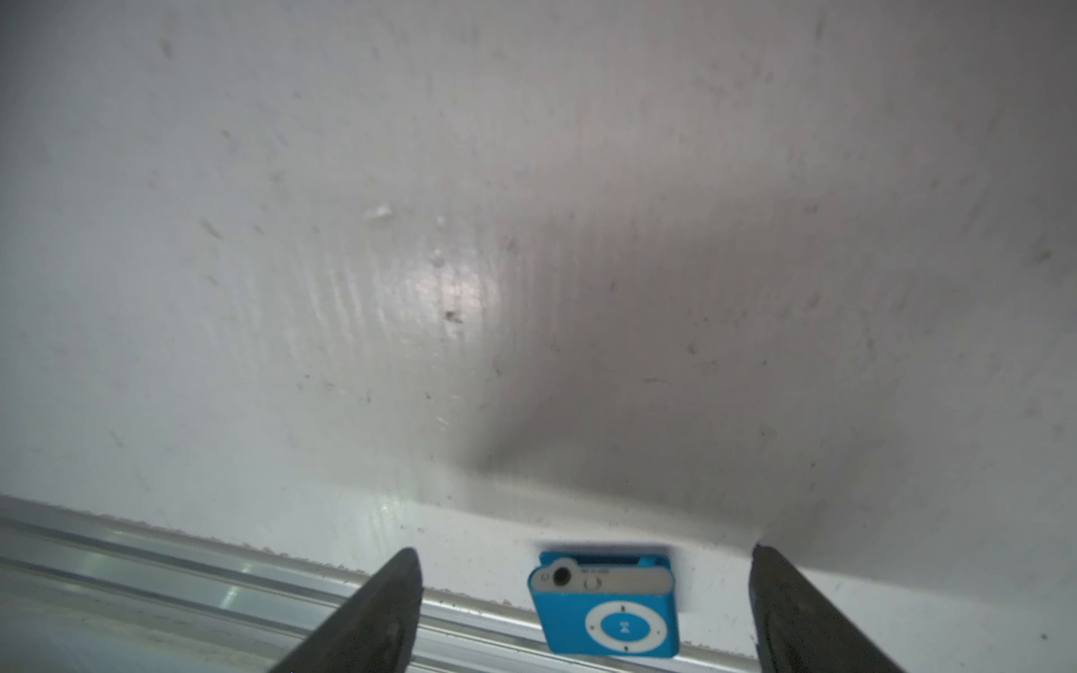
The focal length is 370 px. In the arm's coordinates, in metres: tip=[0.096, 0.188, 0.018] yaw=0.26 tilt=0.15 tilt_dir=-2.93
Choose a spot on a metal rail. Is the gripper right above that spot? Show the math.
Metal rail: at (174, 583)
Where the gripper would land: (587, 530)
Error right in the picture ≈ -0.162 m
Error up in the picture ≈ -0.055 m
Picture right, in the arm's axes = (cos(yaw), sin(yaw)) = (cos(0.26), sin(0.26)) = (0.966, 0.257)
Picture up, in the arm's axes = (-sin(yaw), cos(yaw)) = (-0.257, 0.966)
Move = error right × picture right + error up × picture up = -0.162 × (0.966, 0.257) + (-0.055) × (-0.257, 0.966) = (-0.142, -0.095) m
Target = tip + move = (0.096, 0.188) + (-0.142, -0.095) = (-0.046, 0.093) m
Distance to move = √((-0.142)² + (-0.095)²) = 0.171 m
Lined up (within 0.02 m)? 0.171 ≥ 0.02, so no
